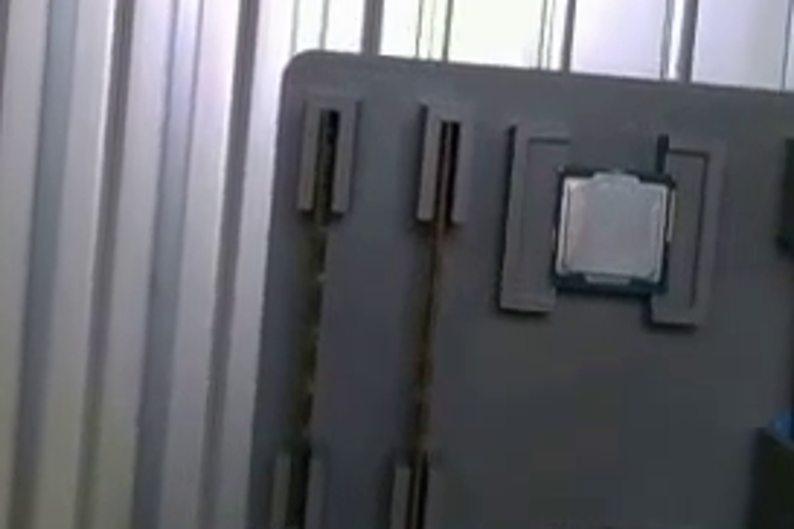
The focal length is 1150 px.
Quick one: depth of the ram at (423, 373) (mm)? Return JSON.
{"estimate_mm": 361}
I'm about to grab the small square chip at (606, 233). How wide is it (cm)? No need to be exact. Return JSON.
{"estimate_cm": 3}
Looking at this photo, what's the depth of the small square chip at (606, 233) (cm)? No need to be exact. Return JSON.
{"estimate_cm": 35}
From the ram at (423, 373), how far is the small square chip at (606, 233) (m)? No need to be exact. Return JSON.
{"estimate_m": 0.07}
